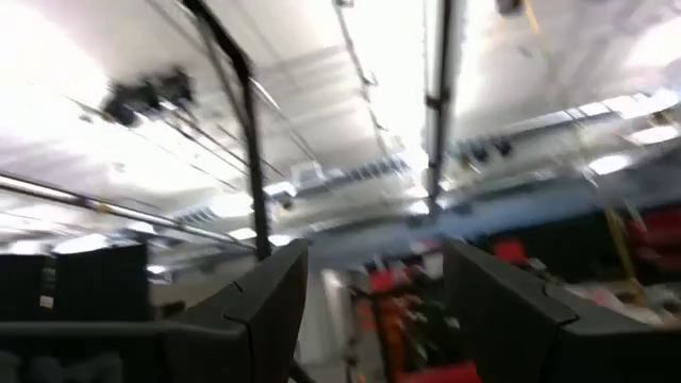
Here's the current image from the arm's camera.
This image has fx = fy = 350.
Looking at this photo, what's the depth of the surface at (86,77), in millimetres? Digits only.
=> 2270
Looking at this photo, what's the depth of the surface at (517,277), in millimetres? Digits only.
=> 76
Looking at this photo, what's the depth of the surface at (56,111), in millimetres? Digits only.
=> 2491
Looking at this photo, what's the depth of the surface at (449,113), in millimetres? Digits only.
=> 2302
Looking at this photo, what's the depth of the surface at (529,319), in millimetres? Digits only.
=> 64
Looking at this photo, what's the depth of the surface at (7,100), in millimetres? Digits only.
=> 2317
